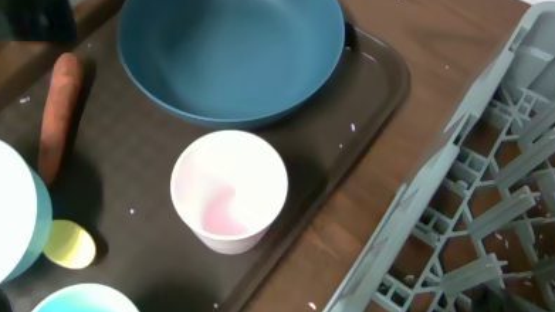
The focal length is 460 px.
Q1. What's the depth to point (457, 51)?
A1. 0.470m

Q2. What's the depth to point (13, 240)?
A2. 0.342m

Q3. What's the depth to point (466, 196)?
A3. 0.384m

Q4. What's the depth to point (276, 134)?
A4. 0.415m

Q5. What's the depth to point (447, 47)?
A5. 0.472m

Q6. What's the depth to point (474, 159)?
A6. 0.402m

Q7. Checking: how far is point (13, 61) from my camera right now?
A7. 0.431m

